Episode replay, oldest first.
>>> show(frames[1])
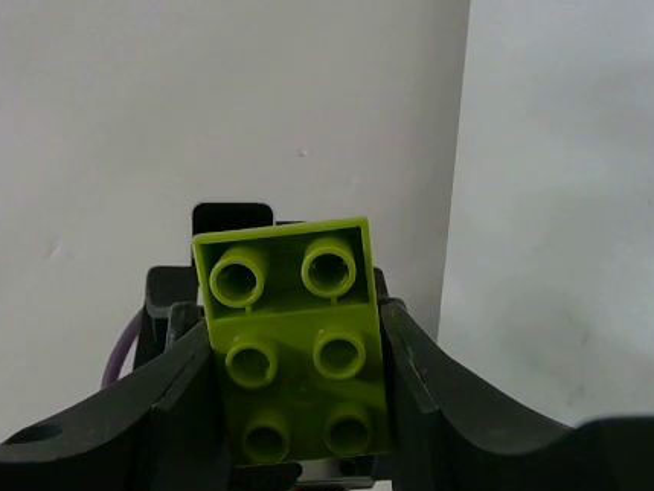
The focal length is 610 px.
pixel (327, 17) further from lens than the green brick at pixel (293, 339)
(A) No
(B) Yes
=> B
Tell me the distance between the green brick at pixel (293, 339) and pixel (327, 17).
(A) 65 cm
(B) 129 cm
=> A
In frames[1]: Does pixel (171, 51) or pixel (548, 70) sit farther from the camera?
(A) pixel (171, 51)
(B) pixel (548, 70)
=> A
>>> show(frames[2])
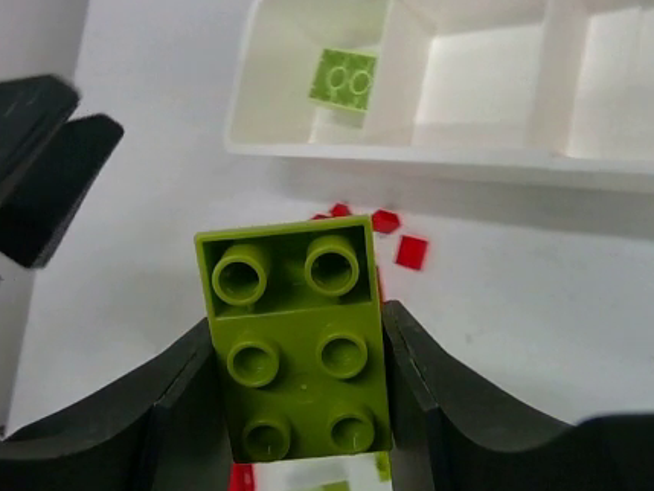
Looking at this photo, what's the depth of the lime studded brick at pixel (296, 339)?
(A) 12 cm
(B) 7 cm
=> A
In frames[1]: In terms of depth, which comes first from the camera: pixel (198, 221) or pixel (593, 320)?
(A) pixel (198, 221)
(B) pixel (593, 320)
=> A
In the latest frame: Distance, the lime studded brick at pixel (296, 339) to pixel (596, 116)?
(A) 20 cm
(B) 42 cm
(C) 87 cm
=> A
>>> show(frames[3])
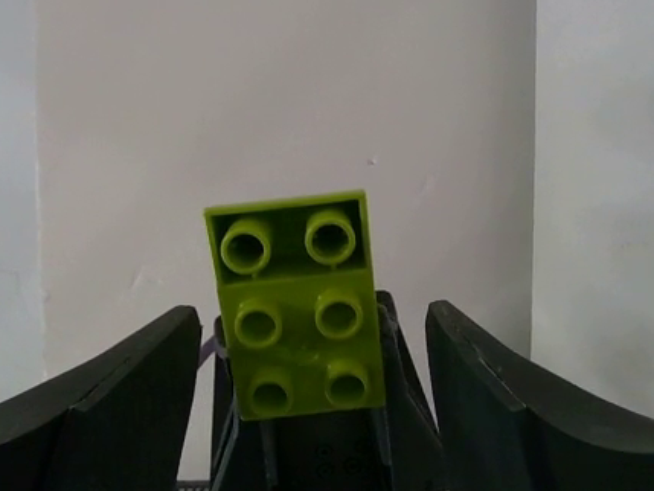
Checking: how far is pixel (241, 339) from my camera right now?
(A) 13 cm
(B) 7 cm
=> A
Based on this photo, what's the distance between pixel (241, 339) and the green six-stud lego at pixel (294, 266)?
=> 2 cm.
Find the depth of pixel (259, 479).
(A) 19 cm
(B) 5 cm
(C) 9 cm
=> A
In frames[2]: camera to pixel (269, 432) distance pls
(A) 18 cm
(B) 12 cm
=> B
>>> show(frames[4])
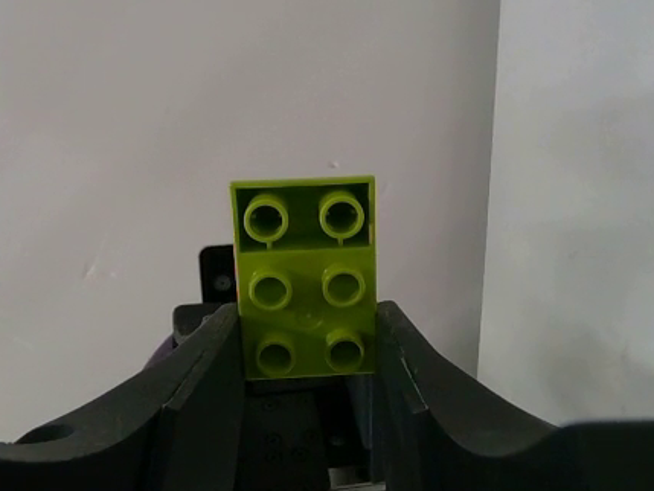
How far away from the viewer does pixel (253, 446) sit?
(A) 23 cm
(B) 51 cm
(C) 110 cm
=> A
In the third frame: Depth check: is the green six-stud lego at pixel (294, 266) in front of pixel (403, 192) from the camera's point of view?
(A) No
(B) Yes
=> B
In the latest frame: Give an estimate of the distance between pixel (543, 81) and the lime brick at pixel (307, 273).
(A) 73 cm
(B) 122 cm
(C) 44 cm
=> C
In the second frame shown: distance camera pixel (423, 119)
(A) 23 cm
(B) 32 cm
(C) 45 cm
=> B
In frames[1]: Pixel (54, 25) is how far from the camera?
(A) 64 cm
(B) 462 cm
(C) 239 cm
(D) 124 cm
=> A
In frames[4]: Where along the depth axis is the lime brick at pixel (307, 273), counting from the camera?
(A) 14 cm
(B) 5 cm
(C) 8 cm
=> A
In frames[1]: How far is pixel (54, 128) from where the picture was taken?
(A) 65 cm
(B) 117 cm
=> A
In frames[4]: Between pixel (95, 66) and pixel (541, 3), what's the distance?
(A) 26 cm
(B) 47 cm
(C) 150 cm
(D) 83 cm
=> B
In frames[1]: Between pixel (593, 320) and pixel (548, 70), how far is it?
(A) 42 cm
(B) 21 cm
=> B
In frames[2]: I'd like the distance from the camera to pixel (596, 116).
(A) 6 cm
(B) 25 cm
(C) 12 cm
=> B
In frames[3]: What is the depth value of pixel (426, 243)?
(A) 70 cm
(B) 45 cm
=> A
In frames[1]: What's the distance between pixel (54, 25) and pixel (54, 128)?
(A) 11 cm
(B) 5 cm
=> A
